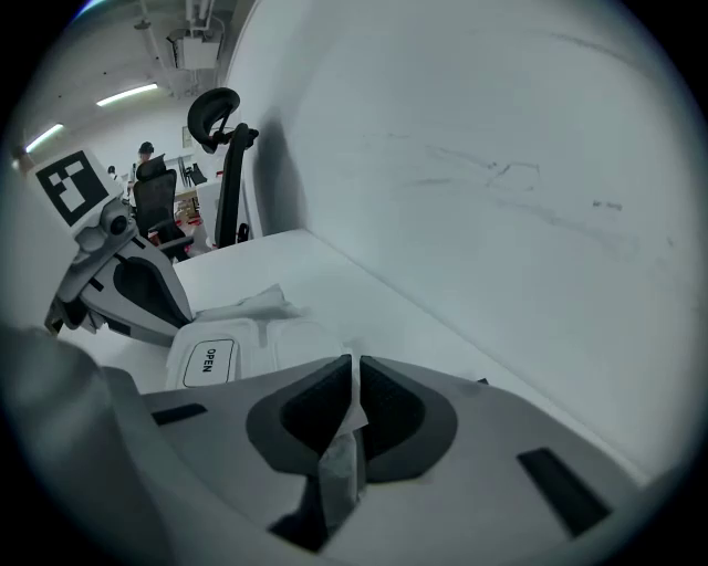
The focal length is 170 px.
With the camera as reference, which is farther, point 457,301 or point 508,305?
point 457,301

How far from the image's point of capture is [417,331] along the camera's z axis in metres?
0.18

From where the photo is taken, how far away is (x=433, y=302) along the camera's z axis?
0.626 ft

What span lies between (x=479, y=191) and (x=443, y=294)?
113 mm

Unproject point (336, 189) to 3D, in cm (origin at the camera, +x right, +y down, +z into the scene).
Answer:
(-3.0, -14.7, 25.4)

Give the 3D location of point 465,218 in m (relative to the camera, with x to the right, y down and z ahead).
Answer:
(0.102, -0.056, 0.134)

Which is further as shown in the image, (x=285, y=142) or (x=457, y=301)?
(x=285, y=142)

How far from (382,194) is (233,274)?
9.69 inches

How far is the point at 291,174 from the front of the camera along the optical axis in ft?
1.17

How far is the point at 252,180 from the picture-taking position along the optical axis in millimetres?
689

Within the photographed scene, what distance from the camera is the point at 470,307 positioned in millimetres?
156

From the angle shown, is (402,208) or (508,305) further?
(402,208)

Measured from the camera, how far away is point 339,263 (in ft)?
0.90

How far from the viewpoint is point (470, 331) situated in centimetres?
16.1

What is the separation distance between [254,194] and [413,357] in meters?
0.94

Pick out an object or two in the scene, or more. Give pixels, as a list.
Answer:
- crumpled white strip (337,465)

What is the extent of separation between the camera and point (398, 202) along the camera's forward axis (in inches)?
7.14

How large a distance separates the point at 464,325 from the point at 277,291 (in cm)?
20.5
